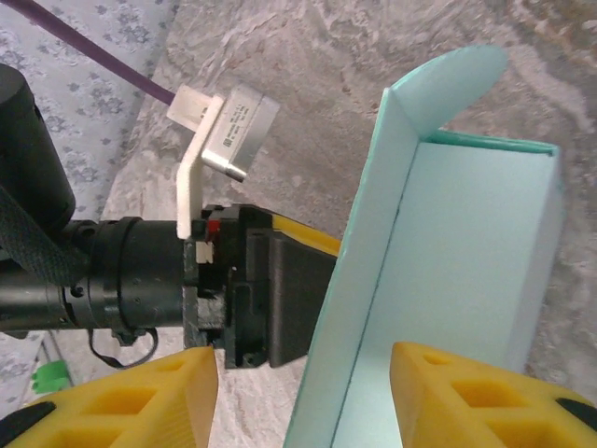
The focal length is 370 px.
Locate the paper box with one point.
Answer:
[457, 261]

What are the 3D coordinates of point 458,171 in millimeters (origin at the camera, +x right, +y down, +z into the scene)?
(51, -17, 116)

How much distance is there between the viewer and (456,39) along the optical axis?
23.7 centimetres

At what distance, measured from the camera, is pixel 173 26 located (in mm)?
524

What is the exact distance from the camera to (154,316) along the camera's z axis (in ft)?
0.57

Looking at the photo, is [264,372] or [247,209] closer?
[247,209]

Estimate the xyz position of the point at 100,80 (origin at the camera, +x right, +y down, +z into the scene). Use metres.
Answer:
(-0.297, -0.214, 0.537)

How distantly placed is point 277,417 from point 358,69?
273mm

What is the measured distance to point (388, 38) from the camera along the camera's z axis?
27.3 cm

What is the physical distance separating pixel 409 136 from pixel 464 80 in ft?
0.07

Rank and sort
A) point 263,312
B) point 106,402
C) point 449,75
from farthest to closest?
point 263,312
point 449,75
point 106,402

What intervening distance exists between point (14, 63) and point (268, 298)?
527mm

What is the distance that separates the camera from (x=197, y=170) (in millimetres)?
169

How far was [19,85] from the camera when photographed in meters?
0.13

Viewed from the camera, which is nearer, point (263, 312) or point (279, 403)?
point (263, 312)

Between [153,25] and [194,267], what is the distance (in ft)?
1.82

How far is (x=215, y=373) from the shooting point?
0.09 m

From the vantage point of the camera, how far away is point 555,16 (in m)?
0.20
